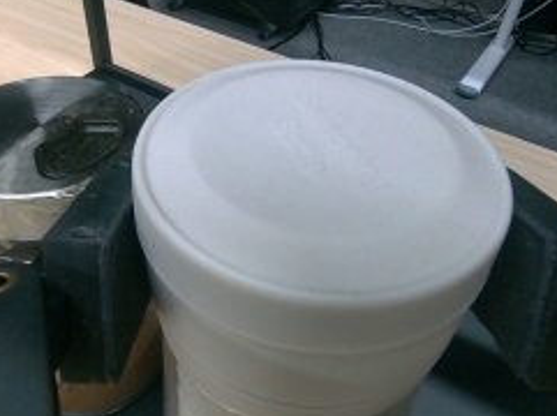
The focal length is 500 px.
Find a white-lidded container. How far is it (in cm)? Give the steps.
Location: (324, 188)
Opposite edges: (142, 244), (500, 244)
Apparent size = 500 - 142 = 358 px
Physical size ≈ 4.9 cm
Distance from the camera = focal length · physical size / apparent size = 500 · 4.9 / 358 = 6.8 cm
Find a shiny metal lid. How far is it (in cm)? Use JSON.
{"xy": [28, 146], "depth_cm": 15.9}
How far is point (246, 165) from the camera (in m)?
0.074
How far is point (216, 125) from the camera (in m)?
0.081
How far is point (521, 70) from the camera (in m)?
1.815
